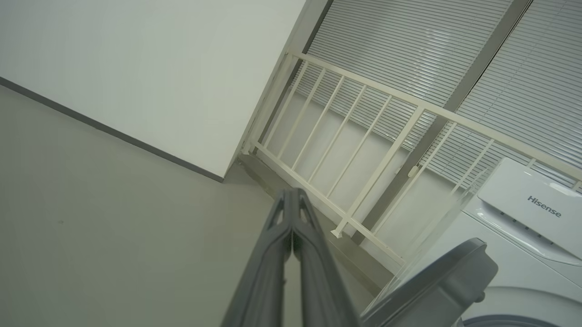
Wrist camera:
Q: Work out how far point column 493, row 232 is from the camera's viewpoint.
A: about 411 mm
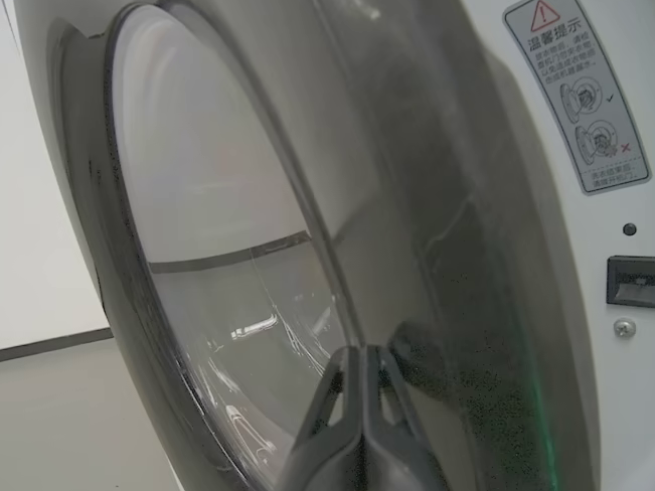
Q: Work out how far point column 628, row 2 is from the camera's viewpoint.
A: about 166 mm
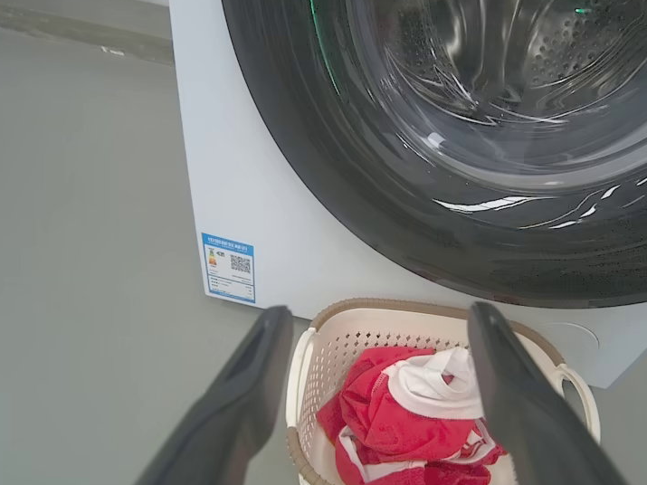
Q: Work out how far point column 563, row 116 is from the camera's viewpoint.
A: about 387 mm
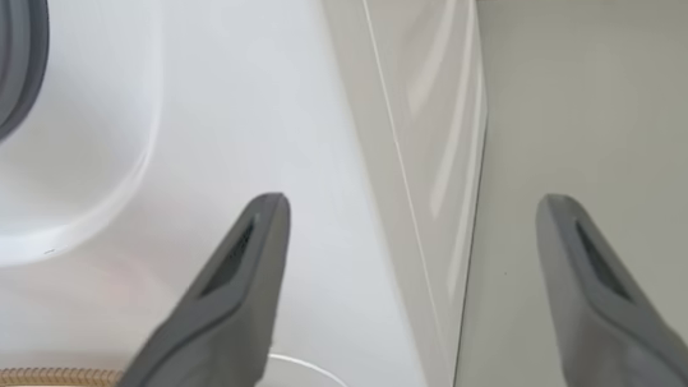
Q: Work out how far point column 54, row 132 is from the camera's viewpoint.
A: about 363 mm
